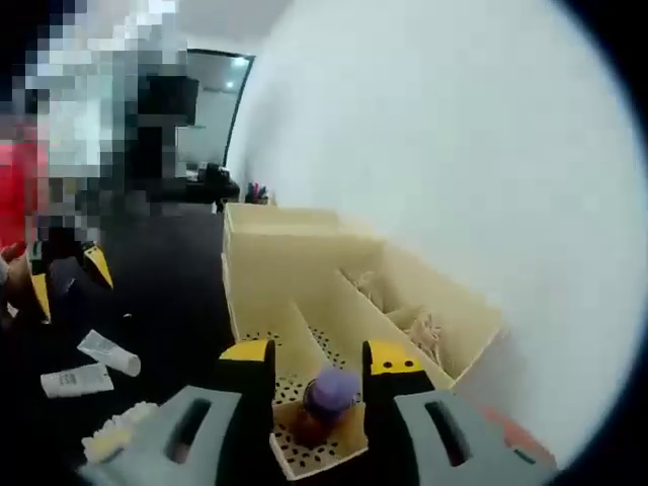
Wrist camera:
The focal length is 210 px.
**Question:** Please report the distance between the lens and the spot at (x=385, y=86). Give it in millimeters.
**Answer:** about 355 millimeters

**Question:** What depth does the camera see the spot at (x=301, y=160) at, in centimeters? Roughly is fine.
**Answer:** about 66 centimeters

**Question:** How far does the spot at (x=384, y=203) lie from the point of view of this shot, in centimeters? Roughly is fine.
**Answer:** about 38 centimeters

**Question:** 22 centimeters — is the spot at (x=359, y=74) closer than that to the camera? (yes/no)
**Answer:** no

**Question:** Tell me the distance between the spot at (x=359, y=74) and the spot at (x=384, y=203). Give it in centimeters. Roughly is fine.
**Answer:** about 36 centimeters

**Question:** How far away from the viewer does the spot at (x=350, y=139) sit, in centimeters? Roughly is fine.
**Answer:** about 46 centimeters

